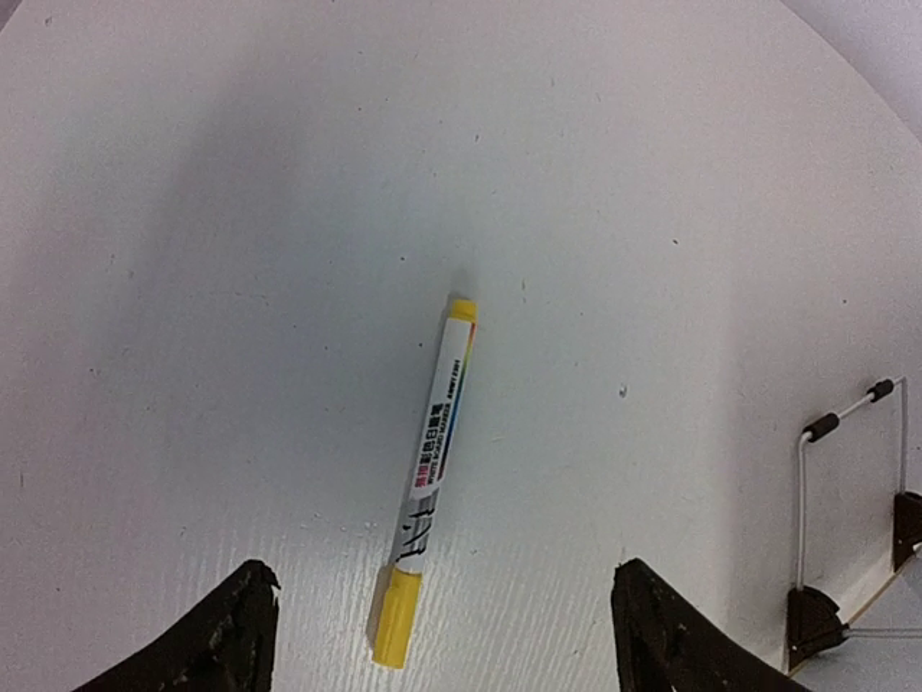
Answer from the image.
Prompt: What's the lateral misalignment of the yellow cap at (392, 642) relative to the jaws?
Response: left: 2.2 centimetres

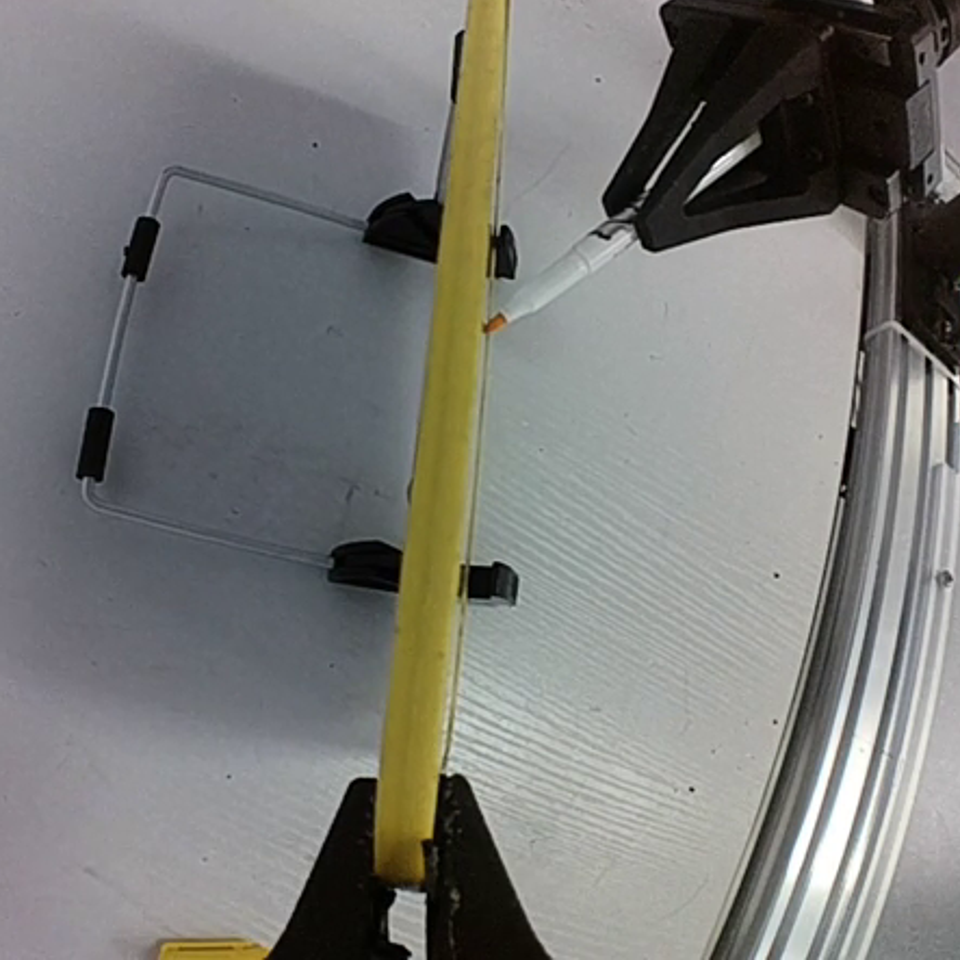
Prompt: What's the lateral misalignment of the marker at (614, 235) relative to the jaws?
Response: right: 5.8 centimetres

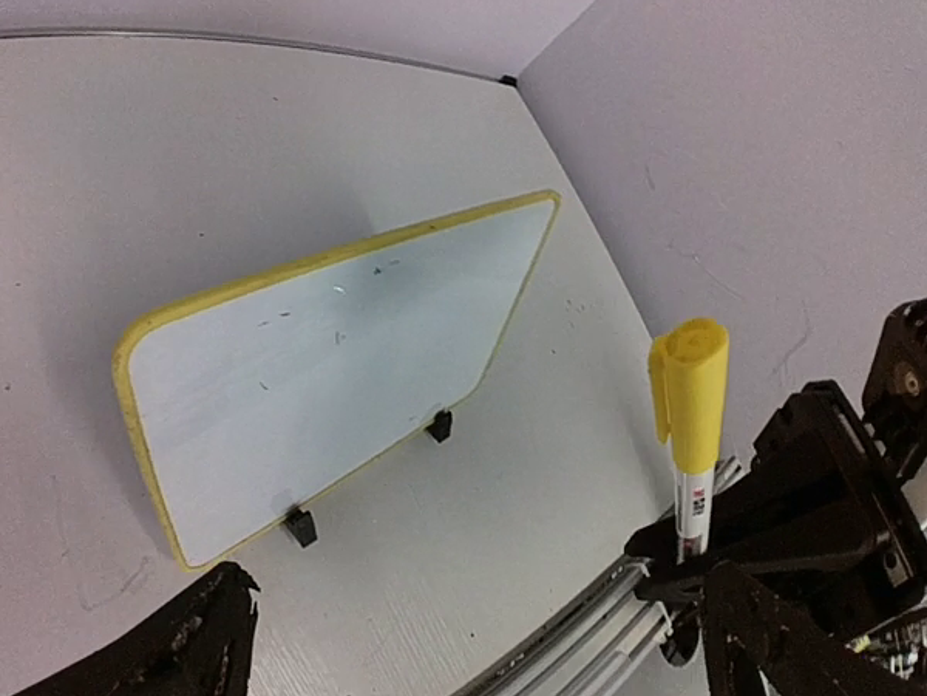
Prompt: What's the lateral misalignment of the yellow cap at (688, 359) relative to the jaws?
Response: right: 3.6 centimetres

